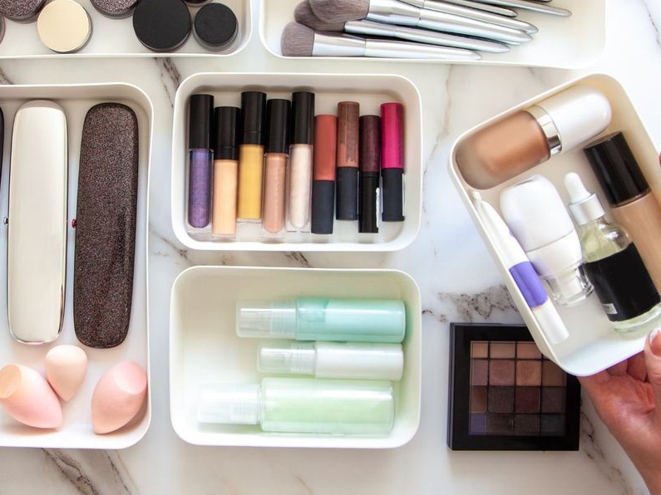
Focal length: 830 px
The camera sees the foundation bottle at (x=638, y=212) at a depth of 566 mm.
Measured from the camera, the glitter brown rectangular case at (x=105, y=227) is 610 mm away.
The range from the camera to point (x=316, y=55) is 619 mm.
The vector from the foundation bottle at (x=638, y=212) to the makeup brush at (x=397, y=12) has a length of 223 mm.
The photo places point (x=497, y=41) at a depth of 627 mm.
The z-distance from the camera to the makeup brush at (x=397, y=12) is 614 mm.
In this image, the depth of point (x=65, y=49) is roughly 620 mm.
